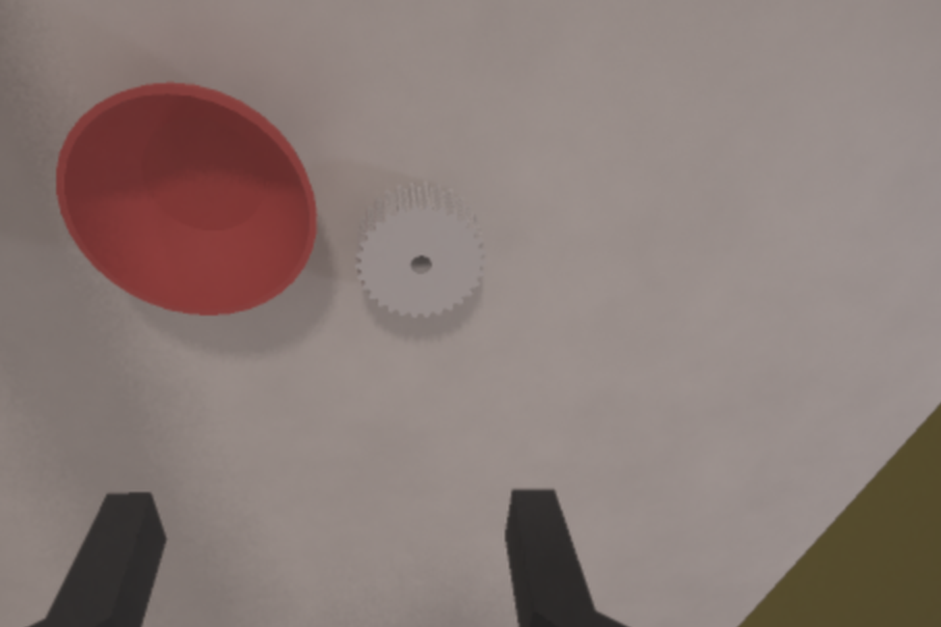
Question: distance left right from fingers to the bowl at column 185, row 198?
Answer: left 76 millimetres

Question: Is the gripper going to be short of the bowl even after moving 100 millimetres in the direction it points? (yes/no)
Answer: yes

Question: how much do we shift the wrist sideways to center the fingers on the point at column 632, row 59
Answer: right 105 millimetres

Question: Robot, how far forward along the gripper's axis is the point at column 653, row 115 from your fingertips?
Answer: 203 millimetres

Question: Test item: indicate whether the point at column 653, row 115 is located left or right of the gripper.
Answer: right

